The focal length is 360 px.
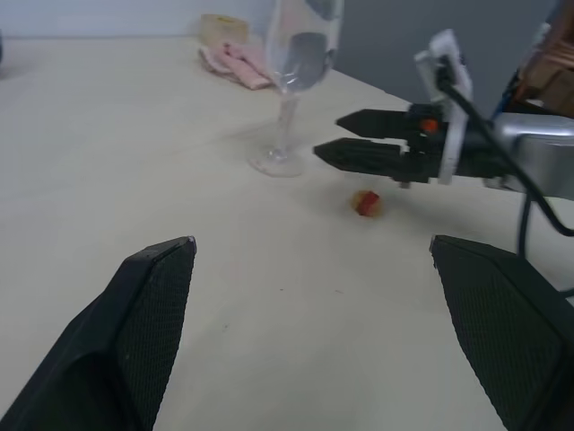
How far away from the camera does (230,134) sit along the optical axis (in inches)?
16.98

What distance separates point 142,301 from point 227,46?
601 mm

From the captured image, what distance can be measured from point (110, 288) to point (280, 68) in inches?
11.84

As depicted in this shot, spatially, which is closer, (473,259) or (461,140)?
(473,259)

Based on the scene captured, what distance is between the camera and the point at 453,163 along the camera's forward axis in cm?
28.2

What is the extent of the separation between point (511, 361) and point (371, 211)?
0.951 ft

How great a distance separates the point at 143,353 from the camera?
67 mm

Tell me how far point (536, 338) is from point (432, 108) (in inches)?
10.60

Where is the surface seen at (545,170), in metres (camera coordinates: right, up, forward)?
(0.202, 0.037, 0.273)

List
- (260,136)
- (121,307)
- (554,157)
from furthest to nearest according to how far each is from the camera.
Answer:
(260,136)
(554,157)
(121,307)

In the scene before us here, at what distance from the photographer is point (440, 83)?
0.264 metres

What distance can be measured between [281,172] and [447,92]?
18.0cm

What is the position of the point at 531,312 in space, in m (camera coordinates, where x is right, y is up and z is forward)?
(0.044, -0.017, 0.063)

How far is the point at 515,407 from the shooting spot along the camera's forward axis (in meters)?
0.068

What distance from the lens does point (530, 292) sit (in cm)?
6.6

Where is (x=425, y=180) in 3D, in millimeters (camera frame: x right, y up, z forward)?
(119, 32, 302)

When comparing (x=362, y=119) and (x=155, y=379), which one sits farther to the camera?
(x=362, y=119)

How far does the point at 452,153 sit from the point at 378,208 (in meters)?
0.101

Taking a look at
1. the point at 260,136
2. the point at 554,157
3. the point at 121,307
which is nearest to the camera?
the point at 121,307

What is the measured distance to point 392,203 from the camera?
381mm

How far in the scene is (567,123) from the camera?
0.272m

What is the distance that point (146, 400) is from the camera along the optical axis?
68 mm

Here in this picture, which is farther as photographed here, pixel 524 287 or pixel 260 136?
pixel 260 136
